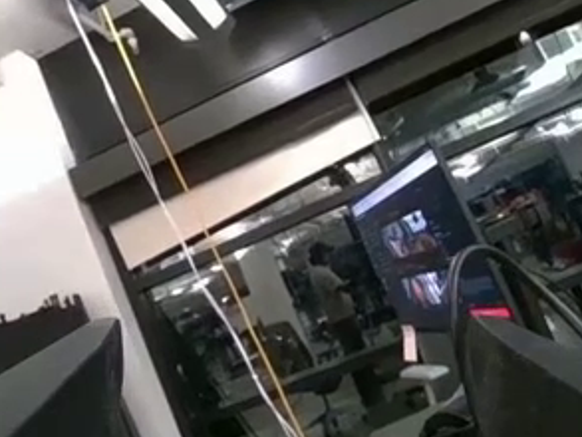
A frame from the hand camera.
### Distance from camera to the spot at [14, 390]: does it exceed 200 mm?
No.

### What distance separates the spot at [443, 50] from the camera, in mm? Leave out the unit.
3574

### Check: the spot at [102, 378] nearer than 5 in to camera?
Yes.

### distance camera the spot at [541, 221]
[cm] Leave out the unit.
370.7

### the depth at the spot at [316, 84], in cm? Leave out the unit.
352.5

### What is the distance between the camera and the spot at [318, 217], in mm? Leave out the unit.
3710

